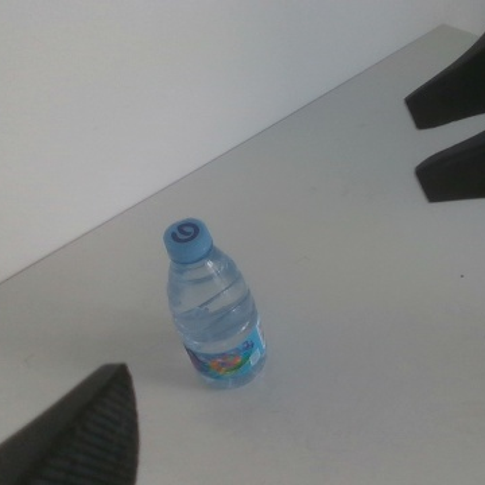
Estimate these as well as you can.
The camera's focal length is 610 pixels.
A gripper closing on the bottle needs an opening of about 6 centimeters.
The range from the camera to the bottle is 45 centimeters.
